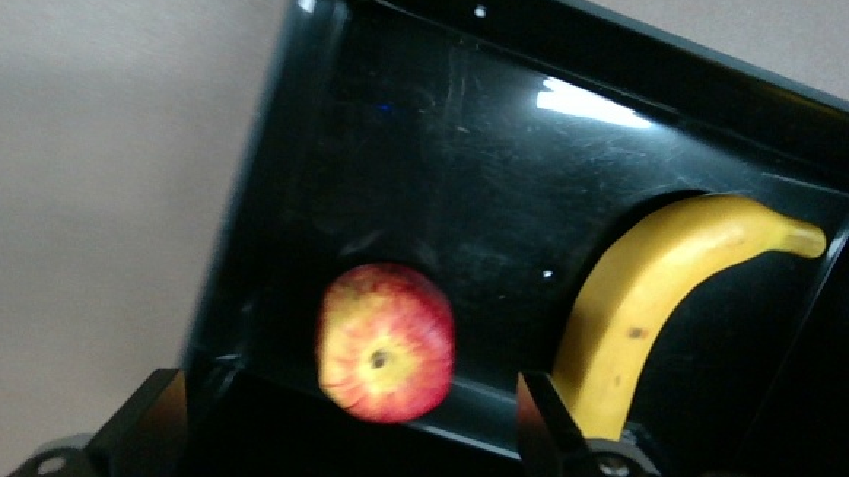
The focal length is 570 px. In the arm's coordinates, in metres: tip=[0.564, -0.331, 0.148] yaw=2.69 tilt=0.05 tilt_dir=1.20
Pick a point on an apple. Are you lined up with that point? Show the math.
Apple: pixel (385, 340)
Going straight down, the gripper lands at: (363, 296)
Gap right in the picture: about 0.010 m
Gap up in the picture: about -0.018 m
Picture right, in the arm's axes = (cos(yaw), sin(yaw)) = (cos(2.69), sin(2.69)) = (-0.900, 0.436)
Picture up, in the arm's axes = (-sin(yaw), cos(yaw)) = (-0.436, -0.900)
Move = gap right * picture right + gap up * picture up = 0.010 * (-0.900, 0.436) + (-0.018) * (-0.436, -0.900) = (-0.001, 0.021) m
Goal = tip + move = (0.564, -0.331) + (-0.001, 0.021) = (0.563, -0.310) m
Length of the move = sqrt((-0.001)^2 + 0.021^2) = 0.021 m
Lined up (within 0.02 m)? 0.021 >= 0.02, so no
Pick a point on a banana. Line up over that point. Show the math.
Banana: pixel (645, 298)
Going straight down, the gripper lands at: (363, 296)
Gap right in the picture: about 0.137 m
Gap up in the picture: about -0.009 m
Picture right, in the arm's axes = (cos(yaw), sin(yaw)) = (cos(2.69), sin(2.69)) = (-0.900, 0.436)
Picture up, in the arm's axes = (-sin(yaw), cos(yaw)) = (-0.436, -0.900)
Move = gap right * picture right + gap up * picture up = 0.137 * (-0.900, 0.436) + (-0.009) * (-0.436, -0.900) = (-0.119, 0.068) m
Goal = tip + move = (0.564, -0.331) + (-0.119, 0.068) = (0.445, -0.263) m
Length of the move = sqrt((-0.119)^2 + 0.068^2) = 0.137 m
Lined up already (within 0.02 m)? 0.137 >= 0.02, so no
